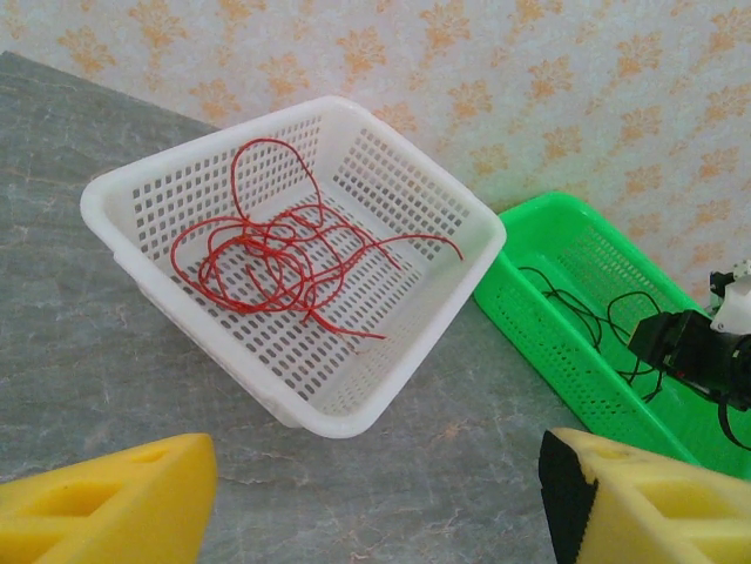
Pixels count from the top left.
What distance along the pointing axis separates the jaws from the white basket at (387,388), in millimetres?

192

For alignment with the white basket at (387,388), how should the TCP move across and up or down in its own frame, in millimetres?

8 to the right; 136 down

